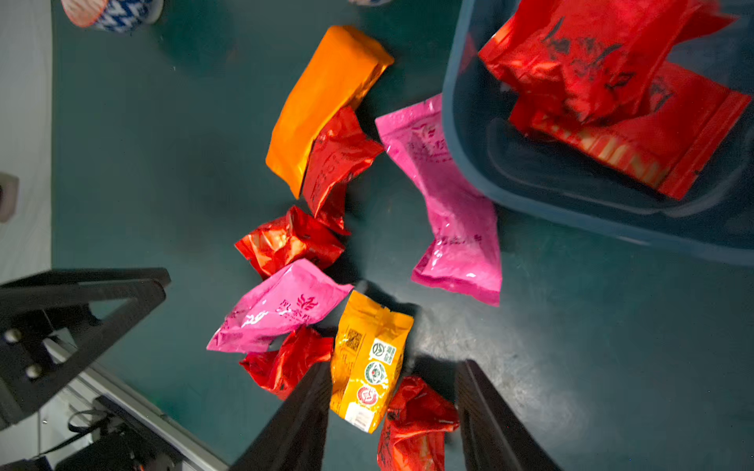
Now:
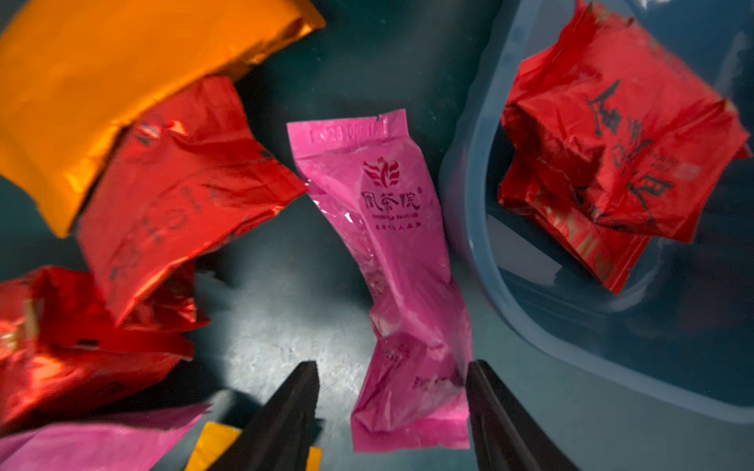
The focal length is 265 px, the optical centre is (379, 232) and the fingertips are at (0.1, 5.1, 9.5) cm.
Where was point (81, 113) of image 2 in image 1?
[300, 140]
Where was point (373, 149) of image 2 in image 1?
[422, 120]
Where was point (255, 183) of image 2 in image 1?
[360, 150]
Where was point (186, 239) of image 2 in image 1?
[334, 175]
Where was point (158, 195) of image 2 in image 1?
[324, 161]
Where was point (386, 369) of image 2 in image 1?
[431, 245]
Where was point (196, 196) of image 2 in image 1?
[337, 158]
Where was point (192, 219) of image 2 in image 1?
[336, 167]
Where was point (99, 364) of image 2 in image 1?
[311, 245]
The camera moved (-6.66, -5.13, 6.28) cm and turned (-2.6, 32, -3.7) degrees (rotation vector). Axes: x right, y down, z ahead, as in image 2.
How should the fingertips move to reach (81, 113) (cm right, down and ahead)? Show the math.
Same point in image 1: (300, 140)
Lens distortion: small, but non-square pixels can throw off triangulation
Estimated depth: about 9.6 cm
Right of the camera: about -10.9 cm
Down from the camera: about -4.0 cm
Offset = (right, down, depth) - fingertips = (-10.9, -4.0, 9.6) - (0.1, 5.1, 9.5) = (-11.0, -9.1, 0.1) cm
Would the fingertips close on that exact spot? no
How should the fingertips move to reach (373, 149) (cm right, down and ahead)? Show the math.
Same point in image 1: (422, 120)
Lens distortion: small
Corrected for the turn = (422, 120) rotated by (2.6, -32, 3.7) degrees = (276, 96)
Parallax in x = 276 - 373 = -97 px
Pixels from centre = 276 - 379 = -103 px
Depth = (focal length * move right - pixels from centre * move ahead) / parallax = (265 * (-6.66) - (-103) * 6.28) / (-97) = (-1764.9 - (-646.84)) / (-97) = -1118.06 / (-97) = 11.5 cm
Right of the camera: about -0.2 cm
Down from the camera: about -3.3 cm
Offset = (right, down, depth) - fingertips = (-0.2, -3.3, 11.5) - (0.1, 5.1, 9.5) = (-0.3, -8.4, 2.0) cm
Would the fingertips close on that exact spot? no
